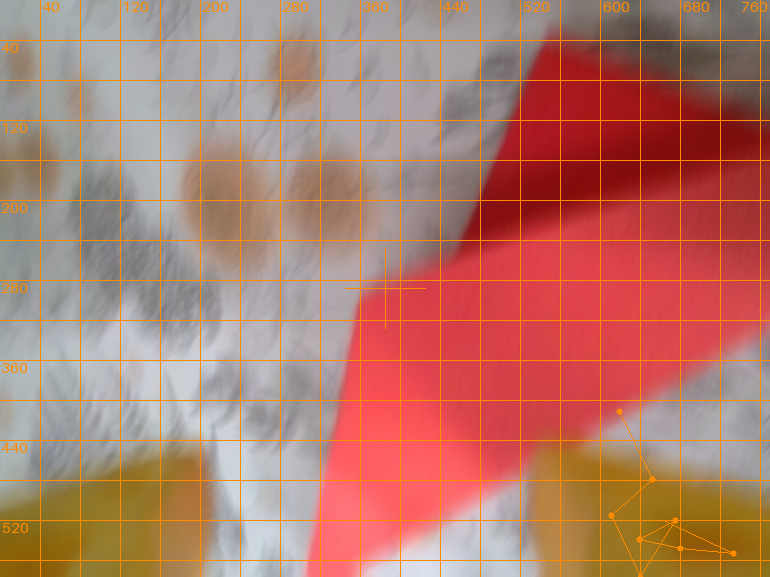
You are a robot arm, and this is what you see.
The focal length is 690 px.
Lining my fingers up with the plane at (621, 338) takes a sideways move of 0.049 m to the right.
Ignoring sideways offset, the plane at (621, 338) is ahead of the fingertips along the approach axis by 0.040 m.
